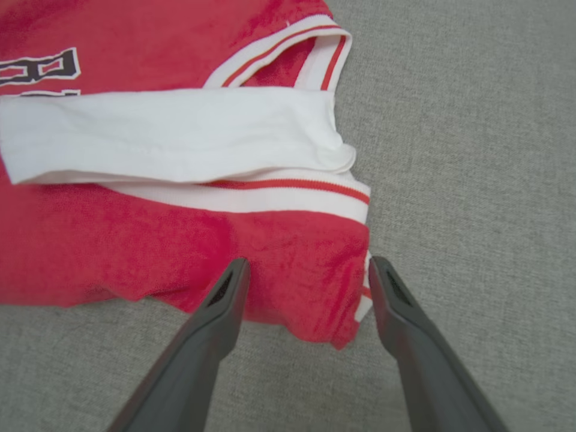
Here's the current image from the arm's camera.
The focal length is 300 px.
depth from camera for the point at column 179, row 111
13.3 cm.
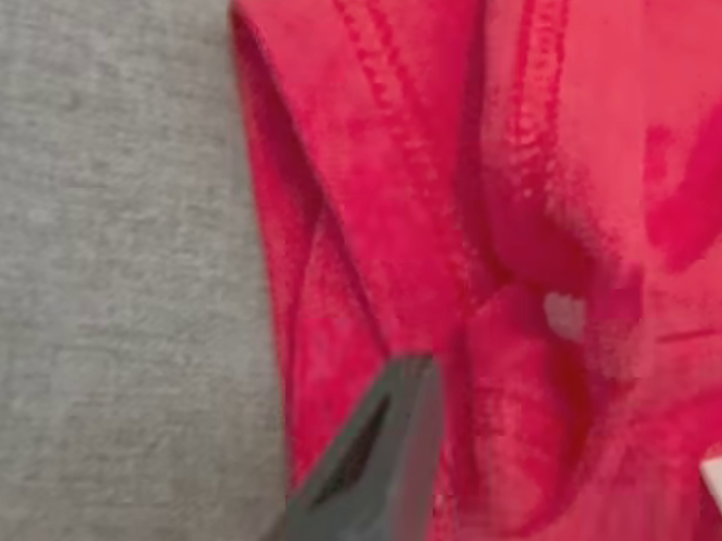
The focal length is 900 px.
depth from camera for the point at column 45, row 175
13.6 cm.
